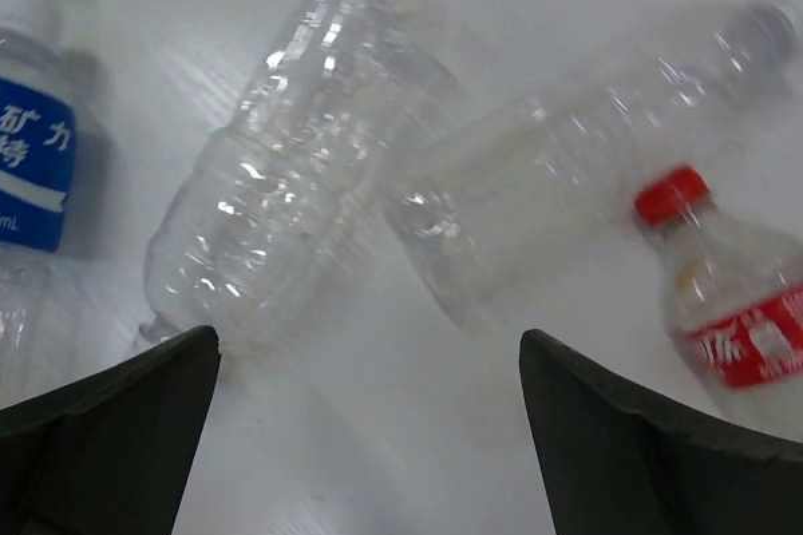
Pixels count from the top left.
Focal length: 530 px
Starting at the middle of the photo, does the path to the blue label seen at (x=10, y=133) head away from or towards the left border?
towards

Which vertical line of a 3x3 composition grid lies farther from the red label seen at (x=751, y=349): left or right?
left

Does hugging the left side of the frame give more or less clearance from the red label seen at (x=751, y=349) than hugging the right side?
more

